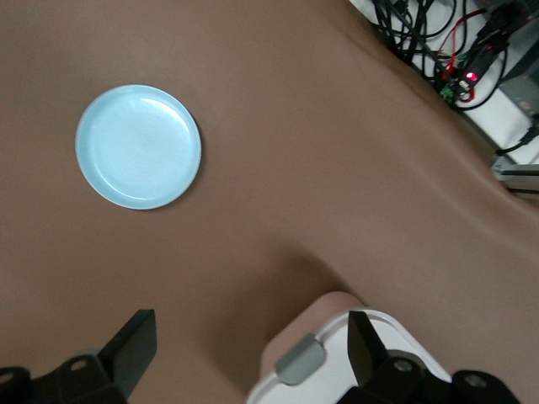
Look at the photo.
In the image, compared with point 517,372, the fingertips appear higher.
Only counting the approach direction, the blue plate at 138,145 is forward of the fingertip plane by 348 millimetres.
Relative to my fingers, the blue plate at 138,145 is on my left.
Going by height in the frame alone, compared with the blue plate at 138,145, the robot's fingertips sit lower.
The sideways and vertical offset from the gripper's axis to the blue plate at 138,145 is 196 millimetres to the left and 125 millimetres up.
